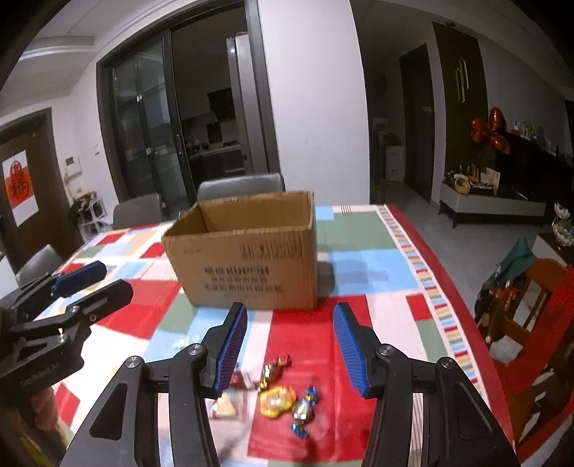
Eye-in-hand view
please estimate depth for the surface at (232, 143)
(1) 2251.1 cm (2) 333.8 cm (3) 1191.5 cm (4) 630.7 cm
(2)
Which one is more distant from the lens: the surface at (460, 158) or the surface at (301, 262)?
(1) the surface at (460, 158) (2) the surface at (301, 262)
(1)
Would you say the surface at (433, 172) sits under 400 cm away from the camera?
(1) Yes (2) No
(1)
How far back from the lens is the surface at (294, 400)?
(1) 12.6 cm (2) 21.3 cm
(2)
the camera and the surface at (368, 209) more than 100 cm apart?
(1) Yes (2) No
(2)
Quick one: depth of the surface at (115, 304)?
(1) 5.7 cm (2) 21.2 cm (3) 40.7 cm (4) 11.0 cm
(4)
